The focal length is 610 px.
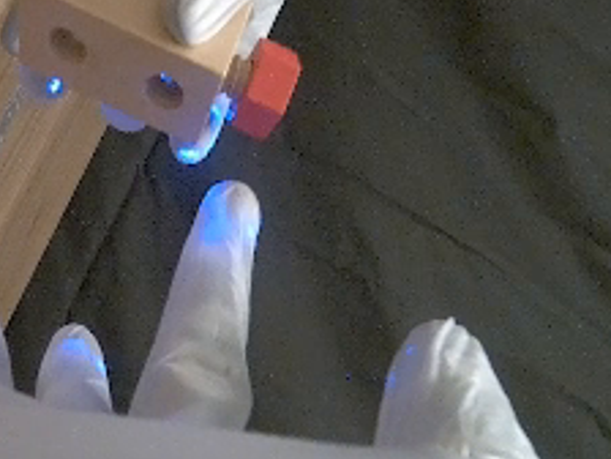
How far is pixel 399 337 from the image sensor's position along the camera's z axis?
27.37 inches

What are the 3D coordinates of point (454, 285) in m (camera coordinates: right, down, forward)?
(0.149, 0.060, 0.728)

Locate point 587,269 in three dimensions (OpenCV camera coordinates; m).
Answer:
(0.293, 0.048, 0.786)

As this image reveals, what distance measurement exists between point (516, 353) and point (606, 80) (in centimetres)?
31.0

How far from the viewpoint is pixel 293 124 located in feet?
2.336

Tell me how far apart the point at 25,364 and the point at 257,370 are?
0.242 metres

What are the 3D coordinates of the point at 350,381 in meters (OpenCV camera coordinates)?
(0.043, 0.149, 0.668)

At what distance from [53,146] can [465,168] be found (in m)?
0.465

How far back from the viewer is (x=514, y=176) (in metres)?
0.780

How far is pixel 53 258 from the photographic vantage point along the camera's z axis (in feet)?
1.926

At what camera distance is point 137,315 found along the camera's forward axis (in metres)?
0.604

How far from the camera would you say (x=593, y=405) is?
75.1 centimetres

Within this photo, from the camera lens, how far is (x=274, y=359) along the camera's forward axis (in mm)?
645

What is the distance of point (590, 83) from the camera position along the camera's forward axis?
83.0 cm

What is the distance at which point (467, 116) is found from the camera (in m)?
0.778

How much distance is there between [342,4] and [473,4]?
14.9 cm
